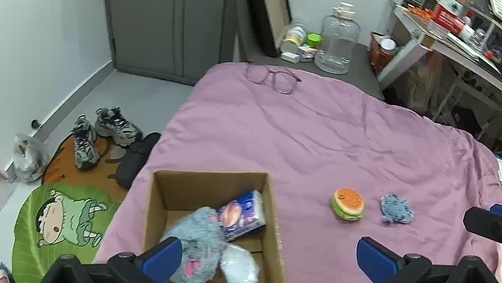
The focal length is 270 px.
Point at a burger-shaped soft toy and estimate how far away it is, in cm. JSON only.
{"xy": [347, 204], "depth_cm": 41.9}
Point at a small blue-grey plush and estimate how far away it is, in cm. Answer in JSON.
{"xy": [396, 208], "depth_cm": 43.4}
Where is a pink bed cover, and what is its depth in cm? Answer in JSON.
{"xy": [309, 136], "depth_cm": 54.2}
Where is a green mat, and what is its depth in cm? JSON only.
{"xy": [64, 219], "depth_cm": 77.2}
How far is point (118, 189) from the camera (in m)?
0.91
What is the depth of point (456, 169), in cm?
56.2
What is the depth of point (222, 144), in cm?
49.5
